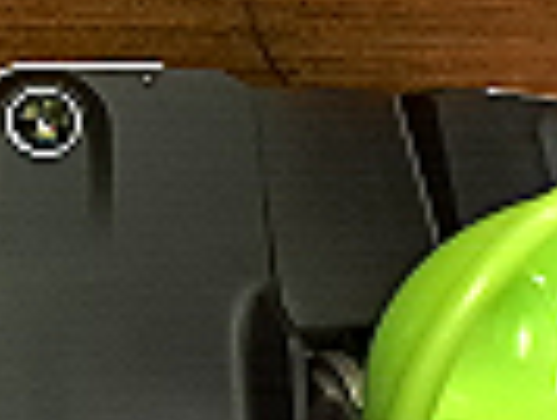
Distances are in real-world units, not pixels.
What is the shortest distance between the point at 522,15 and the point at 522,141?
1.712ft

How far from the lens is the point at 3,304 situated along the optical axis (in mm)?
395

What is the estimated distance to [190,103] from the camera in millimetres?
469

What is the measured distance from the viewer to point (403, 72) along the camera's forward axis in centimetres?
90.8

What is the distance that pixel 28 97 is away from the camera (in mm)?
421

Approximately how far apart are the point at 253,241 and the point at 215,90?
0.437ft

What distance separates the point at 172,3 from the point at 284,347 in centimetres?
56.8

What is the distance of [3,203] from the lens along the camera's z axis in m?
0.408

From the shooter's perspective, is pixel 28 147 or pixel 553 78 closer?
pixel 28 147

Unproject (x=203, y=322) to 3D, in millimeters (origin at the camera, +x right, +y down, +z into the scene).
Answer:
(-56, 84, 428)

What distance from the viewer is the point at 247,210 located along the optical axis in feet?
1.510

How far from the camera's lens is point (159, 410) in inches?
16.03

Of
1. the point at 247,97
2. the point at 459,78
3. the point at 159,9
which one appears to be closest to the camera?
the point at 247,97

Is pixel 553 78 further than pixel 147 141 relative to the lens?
Yes

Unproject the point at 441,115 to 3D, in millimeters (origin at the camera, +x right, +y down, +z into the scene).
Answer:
(164, -95, 573)

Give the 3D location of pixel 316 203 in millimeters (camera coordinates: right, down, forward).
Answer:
(35, -6, 533)

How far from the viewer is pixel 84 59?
2.415 feet

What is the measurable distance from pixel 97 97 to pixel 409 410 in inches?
15.38

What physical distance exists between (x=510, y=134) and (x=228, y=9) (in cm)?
44.1

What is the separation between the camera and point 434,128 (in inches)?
22.59

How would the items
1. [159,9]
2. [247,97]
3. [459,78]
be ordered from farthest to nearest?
[459,78] > [159,9] > [247,97]

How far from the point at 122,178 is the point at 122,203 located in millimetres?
20

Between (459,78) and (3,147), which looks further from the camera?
(459,78)
